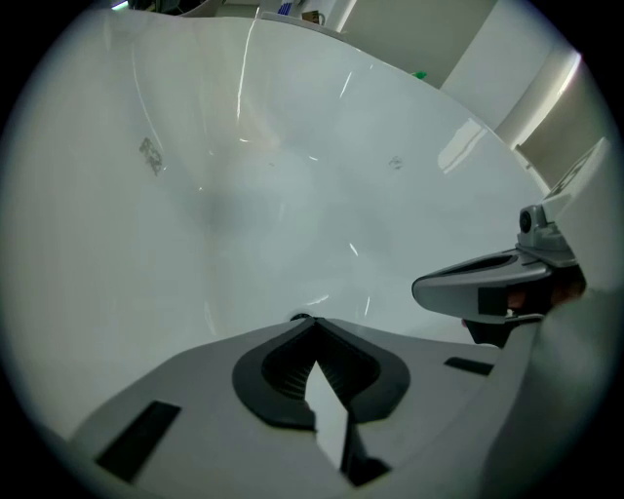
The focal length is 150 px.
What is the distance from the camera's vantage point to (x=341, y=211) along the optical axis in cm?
44.2

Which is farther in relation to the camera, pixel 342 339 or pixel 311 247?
pixel 311 247

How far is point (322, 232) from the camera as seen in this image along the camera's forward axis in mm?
409

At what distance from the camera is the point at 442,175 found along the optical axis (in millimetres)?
228

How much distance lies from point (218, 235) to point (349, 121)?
0.566m

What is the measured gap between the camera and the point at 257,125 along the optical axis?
46.1cm

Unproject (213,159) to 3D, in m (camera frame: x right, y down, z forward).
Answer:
(-0.312, -0.277, 0.370)

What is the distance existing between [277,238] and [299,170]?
30.8 cm

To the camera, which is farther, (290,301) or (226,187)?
(226,187)

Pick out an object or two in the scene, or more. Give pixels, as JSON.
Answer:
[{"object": "stopper", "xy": [299, 317]}]

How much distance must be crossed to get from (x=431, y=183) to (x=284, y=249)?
367 millimetres

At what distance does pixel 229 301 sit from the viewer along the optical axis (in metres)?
0.256

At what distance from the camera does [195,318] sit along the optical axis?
7.39 inches

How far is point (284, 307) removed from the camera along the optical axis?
0.291 m

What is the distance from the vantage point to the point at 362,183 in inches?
16.45

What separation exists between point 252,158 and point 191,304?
0.494 m

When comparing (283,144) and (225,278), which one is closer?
(225,278)

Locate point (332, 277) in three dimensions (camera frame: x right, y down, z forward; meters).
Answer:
(0.050, 0.074, 0.355)
